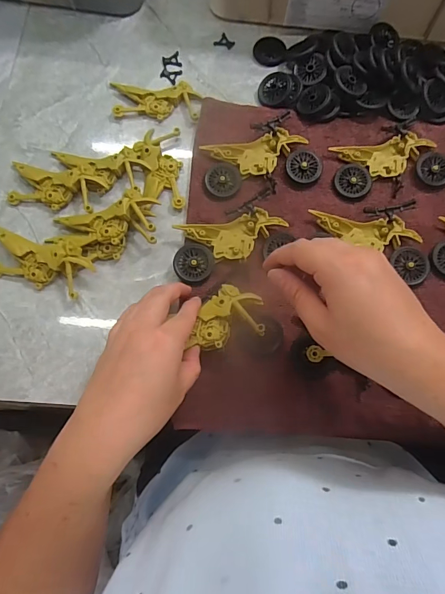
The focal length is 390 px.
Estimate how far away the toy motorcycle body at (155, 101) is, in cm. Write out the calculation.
Endpoints: (111, 110), (193, 108)
Actual span: about 9.0 cm
Apparent span = sqrt((193 - 111)^2 + (110 - 108)^2) = 82 px
Depth = focal length * actual span / apparent span = 390 * 9.0 / 82 = 42.8 cm
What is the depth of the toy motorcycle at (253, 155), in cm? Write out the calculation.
Endpoints: (204, 183), (308, 141)
Actual span: about 11.5 cm
Apparent span = sqrt((308 - 204)^2 + (183 - 141)^2) = 112 px
Depth = focal length * actual span / apparent span = 390 * 11.5 / 112 = 40.0 cm
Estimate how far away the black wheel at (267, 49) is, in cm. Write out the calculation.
Endpoints: (252, 51), (286, 51)
Actual span: about 4.0 cm
Apparent span = 286 - 252 = 34 px
Depth = focal length * actual span / apparent span = 390 * 4.0 / 34 = 45.9 cm
